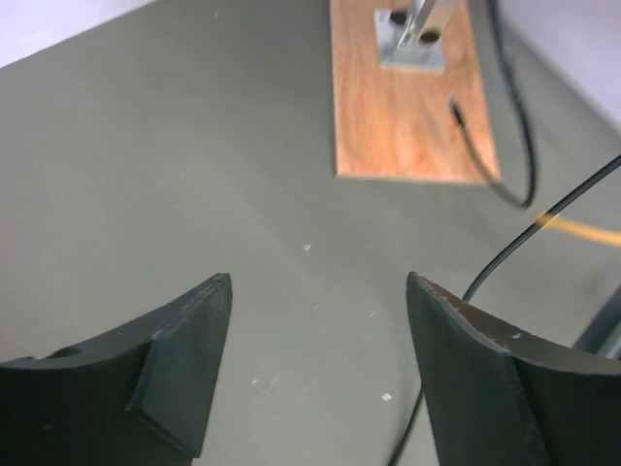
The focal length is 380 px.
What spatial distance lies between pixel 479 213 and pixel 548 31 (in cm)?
34.3

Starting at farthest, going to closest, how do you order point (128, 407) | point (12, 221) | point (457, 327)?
point (12, 221), point (457, 327), point (128, 407)

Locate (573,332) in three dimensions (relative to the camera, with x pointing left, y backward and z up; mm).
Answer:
(-327, -475, -125)

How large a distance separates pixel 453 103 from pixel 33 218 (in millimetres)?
539

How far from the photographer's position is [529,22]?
1.993 ft

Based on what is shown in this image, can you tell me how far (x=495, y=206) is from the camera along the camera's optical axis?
1.676ft

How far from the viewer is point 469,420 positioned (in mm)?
85

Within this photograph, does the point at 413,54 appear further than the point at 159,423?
Yes

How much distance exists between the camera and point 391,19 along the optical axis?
0.52m

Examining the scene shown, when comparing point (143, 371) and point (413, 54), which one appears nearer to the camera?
point (143, 371)

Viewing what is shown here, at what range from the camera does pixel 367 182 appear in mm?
488

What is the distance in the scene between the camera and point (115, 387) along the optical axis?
0.213 ft

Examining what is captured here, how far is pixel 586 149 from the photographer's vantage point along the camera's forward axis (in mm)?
570

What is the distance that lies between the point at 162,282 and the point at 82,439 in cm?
37.2

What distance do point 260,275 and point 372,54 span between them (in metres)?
0.35

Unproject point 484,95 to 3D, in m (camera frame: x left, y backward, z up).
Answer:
(-0.252, -0.560, 0.205)

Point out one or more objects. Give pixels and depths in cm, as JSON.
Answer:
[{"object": "dark bench", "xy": [147, 175], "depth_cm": 44.3}]

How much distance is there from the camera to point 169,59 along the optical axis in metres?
0.49
